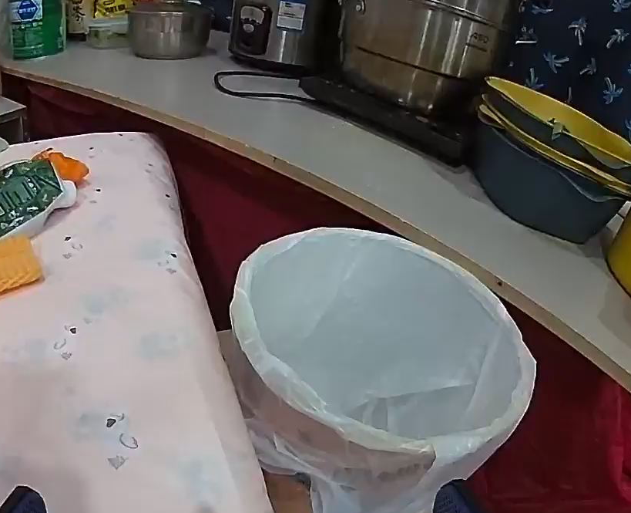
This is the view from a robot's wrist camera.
pixel x=347, y=386 z-depth: 538 mm
pixel x=261, y=440 z-depth: 313 mm
pixel x=566, y=504 z-depth: 527 mm
